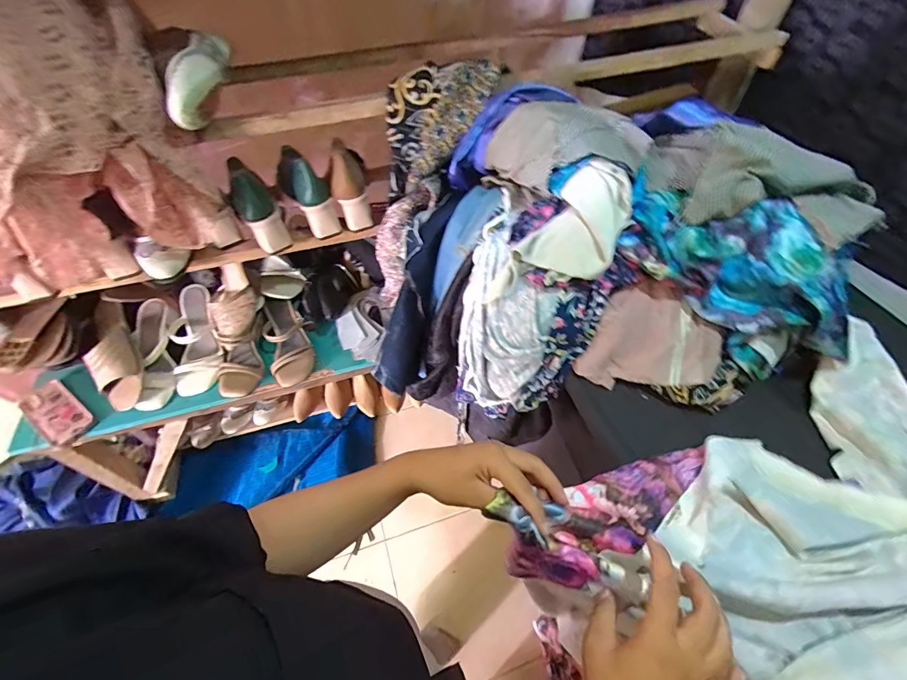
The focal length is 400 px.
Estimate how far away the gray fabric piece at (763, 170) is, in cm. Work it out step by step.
Opposite edges: (646, 170), (882, 212)
Actual size: about 26.4 cm
Size in pixels = sqrt((882 - 646)^2 + (212 - 170)^2) = 240 px
Distance = focal length * actual size / size in pixels = 400 * 26.4 / 240 = 44.0 cm
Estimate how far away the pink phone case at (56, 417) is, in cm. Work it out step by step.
Opposite edges: (34, 389), (78, 438)
Actual size: about 13.0 cm
Size in pixels = sqrt((78 - 34)^2 + (438 - 389)^2) = 66 px
Distance = focal length * actual size / size in pixels = 400 * 13.0 / 66 = 78.8 cm
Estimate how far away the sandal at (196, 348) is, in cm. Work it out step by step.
Opposite edges: (192, 284), (201, 394)
Actual size: about 23.1 cm
Size in pixels = sqrt((201 - 192)^2 + (394 - 284)^2) = 110 px
Distance = focal length * actual size / size in pixels = 400 * 23.1 / 110 = 84.0 cm
